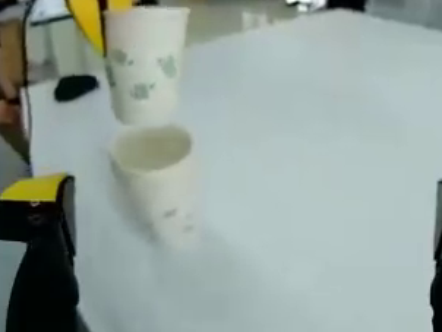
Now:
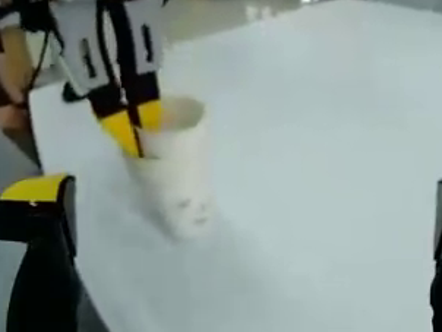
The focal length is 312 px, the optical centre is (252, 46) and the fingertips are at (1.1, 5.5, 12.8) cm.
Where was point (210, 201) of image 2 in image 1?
[196, 210]
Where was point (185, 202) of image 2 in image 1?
[171, 211]
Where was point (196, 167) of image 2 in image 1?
[184, 178]
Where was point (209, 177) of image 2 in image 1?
[197, 187]
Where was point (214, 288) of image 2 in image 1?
[198, 295]
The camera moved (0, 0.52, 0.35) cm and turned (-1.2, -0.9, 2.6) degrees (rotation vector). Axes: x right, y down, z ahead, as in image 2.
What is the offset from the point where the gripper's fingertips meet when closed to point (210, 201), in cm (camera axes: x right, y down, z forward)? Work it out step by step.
In image 1: (196, 210)
Lens distortion: too large to triangulate
Depth by eye ≈ 24.5 cm
Right of the camera ≈ -3.7 cm
Down from the camera ≈ 13.4 cm
Offset = (right, down, depth) - fingertips = (-3.7, 13.4, 24.5) - (1.1, 5.5, 12.8) = (-4.8, 7.9, 11.7) cm
Would closing now pinch that exact spot? no
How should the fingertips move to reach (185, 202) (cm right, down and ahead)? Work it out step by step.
In image 1: (171, 211)
Lens distortion: too large to triangulate
Depth by eye ≈ 22.5 cm
Right of the camera ≈ -5.4 cm
Down from the camera ≈ 12.6 cm
Offset = (right, down, depth) - fingertips = (-5.4, 12.6, 22.5) - (1.1, 5.5, 12.8) = (-6.5, 7.1, 9.7) cm
Would closing now pinch that exact spot? no
